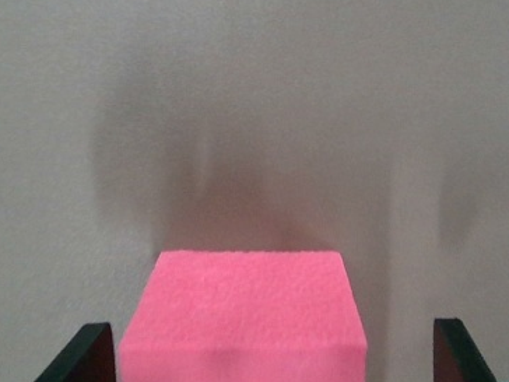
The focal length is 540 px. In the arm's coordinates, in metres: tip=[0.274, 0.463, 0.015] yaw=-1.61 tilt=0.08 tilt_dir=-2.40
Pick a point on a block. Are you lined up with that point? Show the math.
Block: at (239, 356)
Spot straight below the gripper: (273, 329)
Gap right in the picture ~ -0.007 m
Gap up in the picture ~ 0.018 m (as if seen from straight overhead; perspective puts the point's pixel below the landing spot)
Picture right, in the arm's axes = (cos(yaw), sin(yaw)) = (cos(-1.61), sin(-1.61)) = (-0.039, -0.999)
Picture up, in the arm's axes = (-sin(yaw), cos(yaw)) = (0.999, -0.039)
Move = gap right * picture right + gap up * picture up = -0.007 * (-0.039, -0.999) + 0.018 * (0.999, -0.039) = (0.018, 0.006) m
Goal = tip + move = (0.274, 0.463) + (0.018, 0.006) = (0.292, 0.469) m
Distance to move = sqrt(0.018**2 + 0.006**2) = 0.019 m
Lined up (within 0.02 m)? 0.019 < 0.02, so yes
